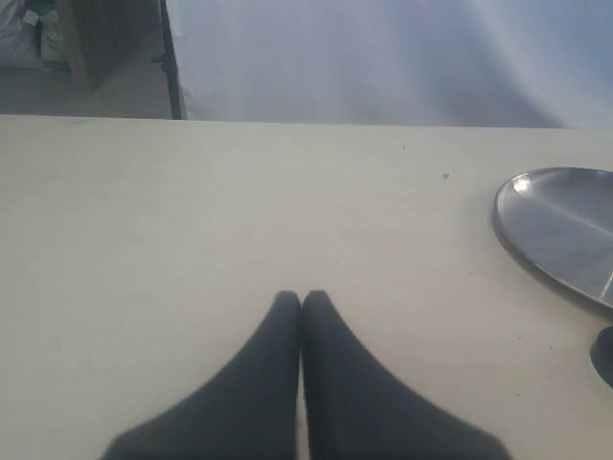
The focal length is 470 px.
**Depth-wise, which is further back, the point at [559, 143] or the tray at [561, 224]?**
The point at [559, 143] is further.

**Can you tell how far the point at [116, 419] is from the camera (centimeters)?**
Maybe 29.1 centimeters.

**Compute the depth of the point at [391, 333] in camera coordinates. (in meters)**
0.354 meters.

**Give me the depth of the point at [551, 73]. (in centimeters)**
76.8 centimeters from the camera.

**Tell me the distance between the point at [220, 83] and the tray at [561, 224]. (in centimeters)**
It comes to 54.8 centimeters.

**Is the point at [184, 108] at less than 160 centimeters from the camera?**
Yes.

